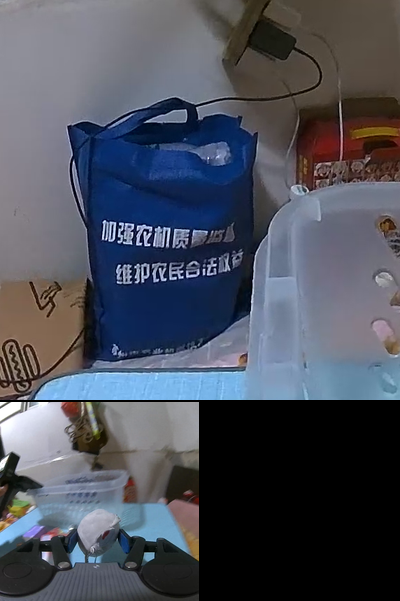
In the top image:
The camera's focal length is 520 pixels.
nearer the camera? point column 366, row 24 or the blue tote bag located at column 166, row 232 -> That's the blue tote bag located at column 166, row 232.
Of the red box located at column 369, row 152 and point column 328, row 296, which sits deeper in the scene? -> Looks like the red box located at column 369, row 152.
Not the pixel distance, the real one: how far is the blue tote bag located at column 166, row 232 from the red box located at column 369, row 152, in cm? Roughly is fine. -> Close to 39 centimetres.
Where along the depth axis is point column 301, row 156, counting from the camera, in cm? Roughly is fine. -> It's about 87 centimetres away.
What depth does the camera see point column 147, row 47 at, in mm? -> The camera is 761 millimetres from point column 147, row 47.
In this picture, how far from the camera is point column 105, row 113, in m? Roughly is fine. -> About 0.78 metres from the camera.
